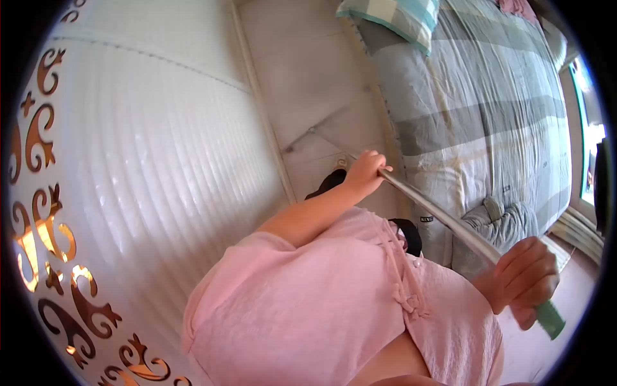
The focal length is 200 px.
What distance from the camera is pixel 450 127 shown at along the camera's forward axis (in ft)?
2.117

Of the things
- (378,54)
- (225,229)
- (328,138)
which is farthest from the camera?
(328,138)

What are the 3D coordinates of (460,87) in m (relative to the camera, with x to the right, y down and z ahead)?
(0.656, -0.433, 0.587)

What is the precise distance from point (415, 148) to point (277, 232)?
0.645 metres

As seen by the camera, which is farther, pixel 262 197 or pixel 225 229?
pixel 262 197

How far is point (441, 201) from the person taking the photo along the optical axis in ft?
2.446

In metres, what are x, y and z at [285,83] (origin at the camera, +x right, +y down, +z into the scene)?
(-0.159, -0.667, 1.143)

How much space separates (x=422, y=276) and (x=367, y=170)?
260 millimetres

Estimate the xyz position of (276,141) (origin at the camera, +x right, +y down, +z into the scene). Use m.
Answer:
(-0.211, -0.291, 1.240)

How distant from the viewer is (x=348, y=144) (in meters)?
1.209

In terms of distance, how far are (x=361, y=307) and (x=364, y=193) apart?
28.4cm

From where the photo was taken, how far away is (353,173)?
1.372 feet

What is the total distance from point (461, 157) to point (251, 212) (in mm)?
913

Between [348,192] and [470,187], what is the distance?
742 millimetres

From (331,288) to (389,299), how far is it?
0.062m

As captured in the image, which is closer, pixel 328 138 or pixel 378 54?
pixel 378 54

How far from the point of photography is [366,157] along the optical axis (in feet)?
1.416

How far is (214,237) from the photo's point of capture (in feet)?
1.532

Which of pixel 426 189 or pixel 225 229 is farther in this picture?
pixel 426 189

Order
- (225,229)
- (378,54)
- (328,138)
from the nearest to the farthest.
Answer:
(225,229)
(378,54)
(328,138)

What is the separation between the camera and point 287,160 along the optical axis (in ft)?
4.205

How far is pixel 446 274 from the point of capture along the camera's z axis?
20.3 cm

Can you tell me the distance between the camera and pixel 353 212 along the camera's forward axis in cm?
40.9
